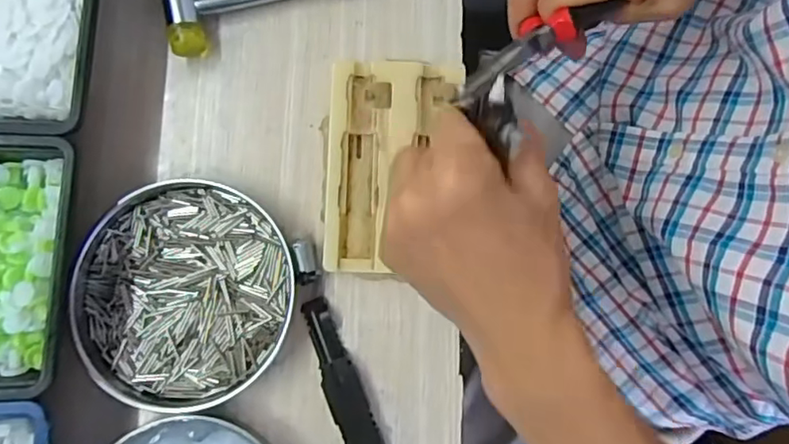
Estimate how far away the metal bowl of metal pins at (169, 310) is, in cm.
36.1
